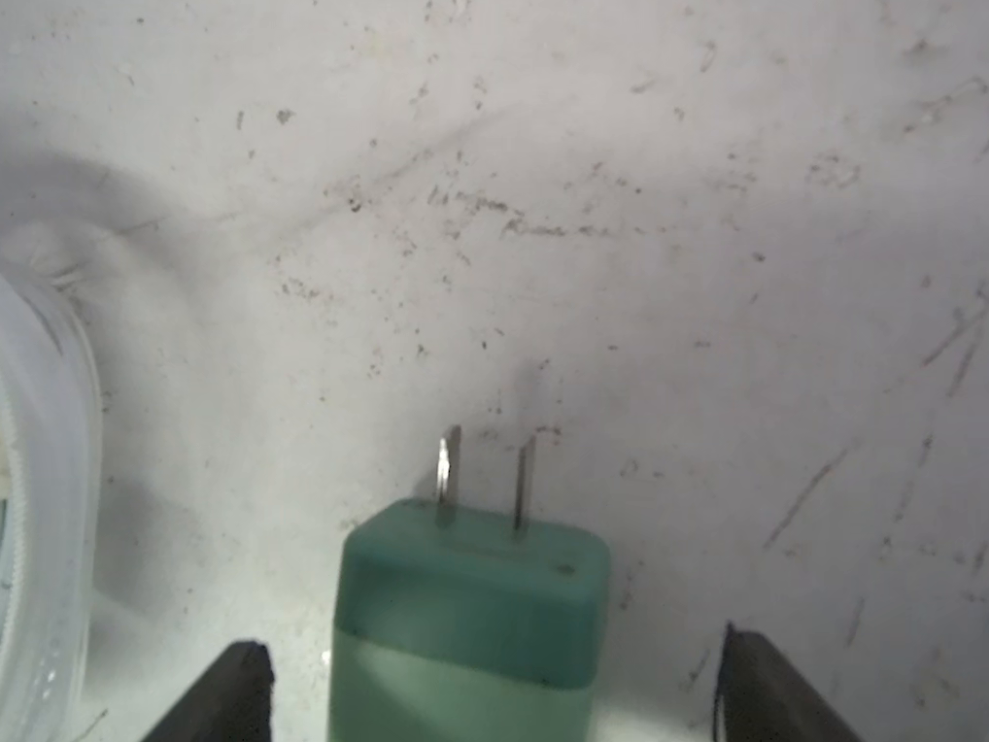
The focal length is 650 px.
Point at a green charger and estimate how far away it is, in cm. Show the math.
Pixel: (466, 681)
Edge pixels: (332, 644), (595, 679)
Size in pixels = √((595 - 332)² + (679 - 644)²) = 265 px
Real size ≈ 4.1 cm
Depth = focal length × real size / size in pixels = 650 × 4.1 / 265 = 10.1 cm
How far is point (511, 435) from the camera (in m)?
0.122
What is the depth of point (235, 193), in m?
0.140
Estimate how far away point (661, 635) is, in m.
0.114
